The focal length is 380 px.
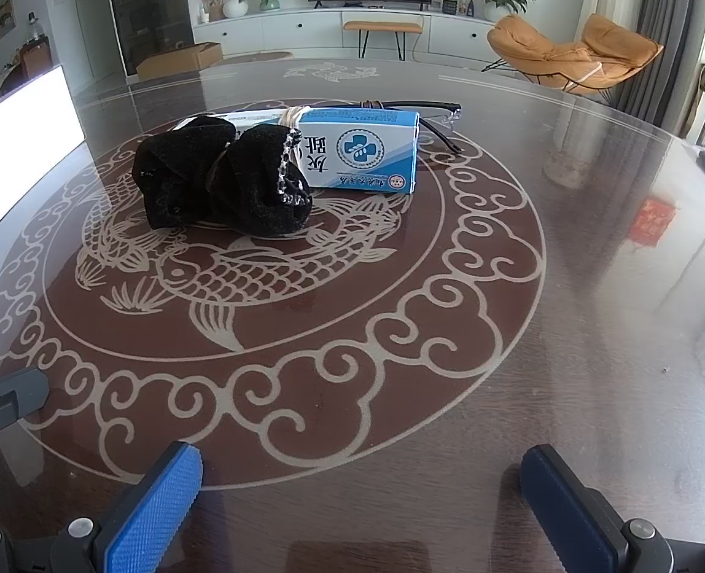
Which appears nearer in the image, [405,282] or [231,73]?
[405,282]

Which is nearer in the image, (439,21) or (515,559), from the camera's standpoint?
(515,559)

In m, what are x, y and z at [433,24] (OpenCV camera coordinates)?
(0.531, -1.812, 2.091)

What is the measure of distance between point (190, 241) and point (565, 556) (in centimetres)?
20.5

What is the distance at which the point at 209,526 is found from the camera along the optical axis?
0.309 feet

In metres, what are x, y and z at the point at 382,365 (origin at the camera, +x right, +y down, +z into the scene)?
(0.011, 0.029, 0.134)

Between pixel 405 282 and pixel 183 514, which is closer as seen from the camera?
pixel 183 514

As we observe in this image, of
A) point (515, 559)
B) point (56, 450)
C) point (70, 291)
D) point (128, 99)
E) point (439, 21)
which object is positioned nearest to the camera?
point (515, 559)

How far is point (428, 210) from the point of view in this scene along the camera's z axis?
7.87 inches

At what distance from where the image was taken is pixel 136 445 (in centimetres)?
11.1

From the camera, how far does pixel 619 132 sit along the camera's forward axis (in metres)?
0.338

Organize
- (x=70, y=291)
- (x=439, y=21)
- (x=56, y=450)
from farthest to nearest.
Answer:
1. (x=439, y=21)
2. (x=70, y=291)
3. (x=56, y=450)

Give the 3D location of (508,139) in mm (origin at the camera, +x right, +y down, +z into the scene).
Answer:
(126, -124, 276)

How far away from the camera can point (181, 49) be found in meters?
2.208

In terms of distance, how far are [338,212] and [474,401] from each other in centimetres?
12.0

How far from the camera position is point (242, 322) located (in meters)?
0.149

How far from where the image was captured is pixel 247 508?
3.89 inches

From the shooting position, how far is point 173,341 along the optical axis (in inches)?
5.60

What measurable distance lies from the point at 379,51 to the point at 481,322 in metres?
2.720

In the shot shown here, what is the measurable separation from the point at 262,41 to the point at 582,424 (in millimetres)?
3049

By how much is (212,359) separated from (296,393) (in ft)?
0.122

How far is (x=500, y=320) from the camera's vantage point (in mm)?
148

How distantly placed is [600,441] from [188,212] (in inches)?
8.51
